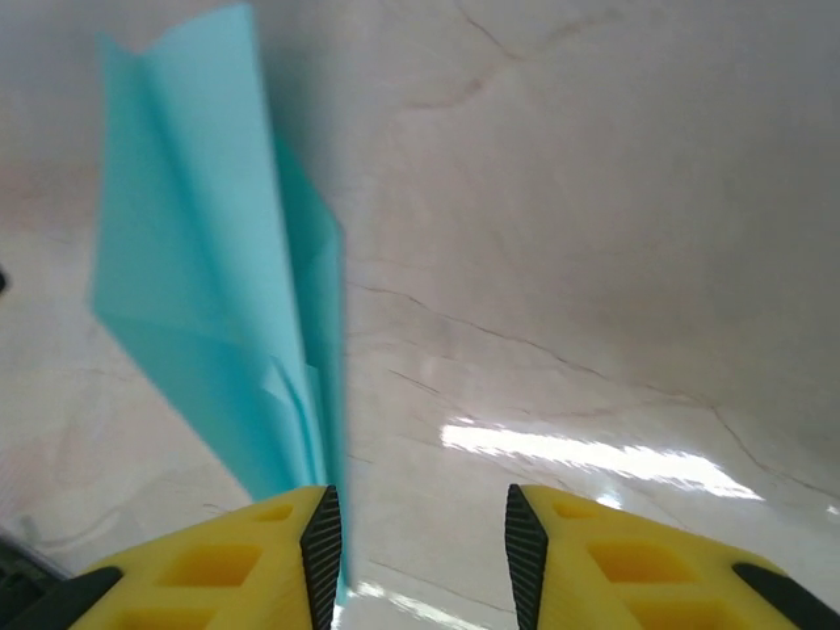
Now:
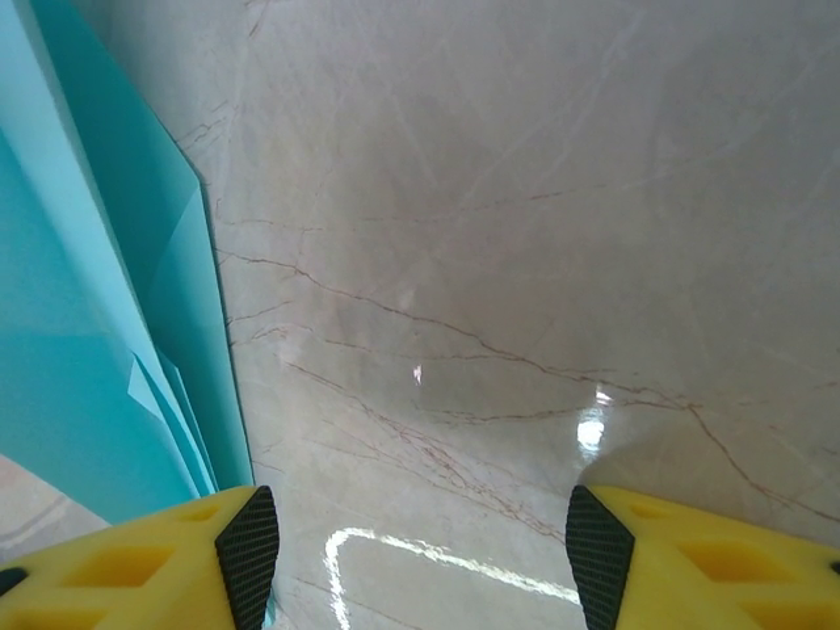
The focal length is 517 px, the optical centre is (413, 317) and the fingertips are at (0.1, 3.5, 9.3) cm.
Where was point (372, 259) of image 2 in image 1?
[473, 291]
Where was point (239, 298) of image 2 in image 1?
[357, 319]
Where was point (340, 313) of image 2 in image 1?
[442, 332]
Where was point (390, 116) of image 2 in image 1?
[499, 191]
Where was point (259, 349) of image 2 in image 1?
[367, 360]
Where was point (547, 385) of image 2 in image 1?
[608, 389]
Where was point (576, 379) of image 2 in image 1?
[629, 385]
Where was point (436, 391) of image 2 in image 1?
[515, 394]
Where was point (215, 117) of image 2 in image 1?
[358, 183]
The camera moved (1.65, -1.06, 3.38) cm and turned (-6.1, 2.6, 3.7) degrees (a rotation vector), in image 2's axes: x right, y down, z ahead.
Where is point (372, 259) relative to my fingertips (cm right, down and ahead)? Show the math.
In image 1: (473, 291)
Lens distortion: small
Corrected for the turn = (473, 291) rotated by (6.1, -2.6, -3.7) degrees = (446, 232)
Disparity in x = 446 − 372 = 74 px
Pixels from centre = 446 − 413 = 33 px
Depth = (focal length × move right − pixels from centre × move ahead) / disparity = (517 × 1.65 − 33 × 3.38) / 74 = (853.05 − 111.54) / 74 = 741.51 / 74 = 10.0 cm
Right of the camera = (x − centre x) × depth / focal length = (372 − 413) × 10.0 / 517 = -0.8 cm
Down from the camera = (y − centre y) × depth / focal length = (259 − 317) × 10.0 / 517 = -1.1 cm
Offset = (right, down, depth) − fingertips = (-0.8, -1.1, 10.0) − (0.1, 3.5, 9.3) = (-0.9, -4.6, 0.7) cm
Between the fingers? no
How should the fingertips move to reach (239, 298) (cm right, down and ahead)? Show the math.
In image 1: (357, 319)
Lens distortion: small
Corrected for the turn = (357, 319) rotated by (6.1, -2.6, -3.7) degrees = (331, 268)
Disparity in x = 331 − 239 = 92 px
Pixels from centre = 331 − 413 = -82 px
Depth = (focal length × move right − pixels from centre × move ahead) / disparity = (517 × 1.65 − (-82) × 3.38) / 92 = (853.05 − (-277.16)) / 92 = 1130.21 / 92 = 12.3 cm
Right of the camera = (x − centre x) × depth / focal length = (239 − 413) × 12.3 / 517 = -4.1 cm
Down from the camera = (y − centre y) × depth / focal length = (298 − 317) × 12.3 / 517 = -0.5 cm
Offset = (right, down, depth) − fingertips = (-4.1, -0.5, 12.3) − (0.1, 3.5, 9.3) = (-4.2, -4.0, 3.0) cm
Between the fingers? no
